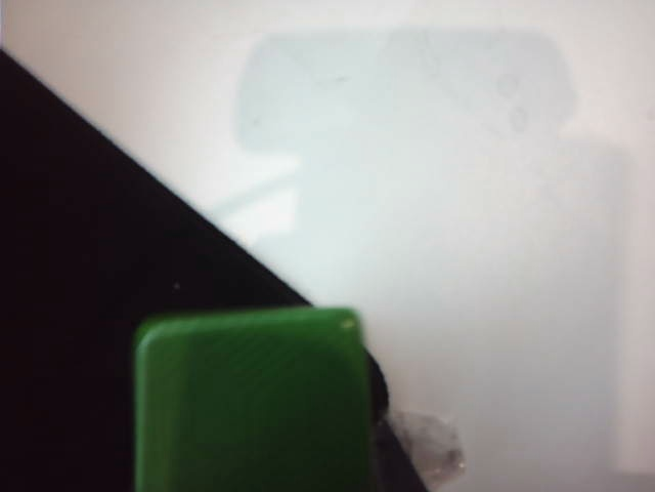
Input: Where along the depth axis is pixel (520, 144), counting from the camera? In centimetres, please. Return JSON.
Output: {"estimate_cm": 11}
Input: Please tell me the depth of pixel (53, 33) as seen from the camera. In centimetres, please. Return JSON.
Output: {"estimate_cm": 12}
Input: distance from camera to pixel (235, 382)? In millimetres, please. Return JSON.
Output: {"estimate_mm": 60}
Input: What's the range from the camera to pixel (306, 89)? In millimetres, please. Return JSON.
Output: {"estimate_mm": 117}
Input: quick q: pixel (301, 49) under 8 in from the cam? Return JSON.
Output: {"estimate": true}
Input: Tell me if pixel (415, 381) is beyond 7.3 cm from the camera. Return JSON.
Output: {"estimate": true}
